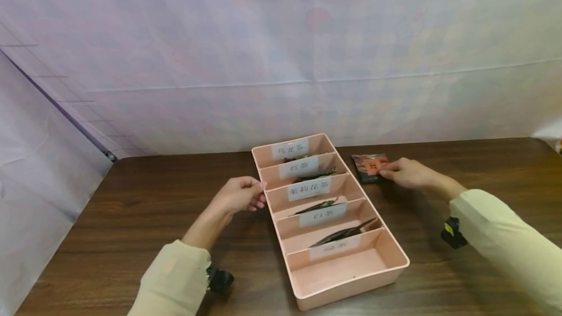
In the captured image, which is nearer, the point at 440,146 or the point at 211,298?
the point at 211,298

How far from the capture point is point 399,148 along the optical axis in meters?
0.659

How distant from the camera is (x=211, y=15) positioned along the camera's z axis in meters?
0.359

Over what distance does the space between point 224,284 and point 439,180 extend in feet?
1.168

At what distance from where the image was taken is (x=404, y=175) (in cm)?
44.7

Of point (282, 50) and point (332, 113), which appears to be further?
point (332, 113)

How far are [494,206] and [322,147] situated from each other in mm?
318

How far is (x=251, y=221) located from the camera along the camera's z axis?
1.675 ft

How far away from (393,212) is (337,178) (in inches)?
4.94

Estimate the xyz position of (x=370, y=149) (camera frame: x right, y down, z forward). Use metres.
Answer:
(0.208, -0.021, 0.630)

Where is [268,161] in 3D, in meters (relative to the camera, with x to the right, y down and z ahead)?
(-0.026, 0.008, 0.577)

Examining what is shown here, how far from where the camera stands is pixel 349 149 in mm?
624

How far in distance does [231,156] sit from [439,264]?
0.477 m

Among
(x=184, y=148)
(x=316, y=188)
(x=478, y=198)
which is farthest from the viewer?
(x=184, y=148)

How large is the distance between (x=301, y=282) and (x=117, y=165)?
514mm

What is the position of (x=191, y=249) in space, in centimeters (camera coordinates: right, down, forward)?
(-11.1, 12.6, 34.7)

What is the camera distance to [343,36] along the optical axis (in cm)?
37.8

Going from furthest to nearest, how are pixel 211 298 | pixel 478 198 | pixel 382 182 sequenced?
pixel 382 182 > pixel 211 298 > pixel 478 198

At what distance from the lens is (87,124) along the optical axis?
54.1cm

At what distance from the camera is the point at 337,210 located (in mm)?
446

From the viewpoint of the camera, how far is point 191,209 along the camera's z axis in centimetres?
54.6

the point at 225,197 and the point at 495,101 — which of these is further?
the point at 495,101

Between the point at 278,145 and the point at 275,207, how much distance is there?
0.142 meters
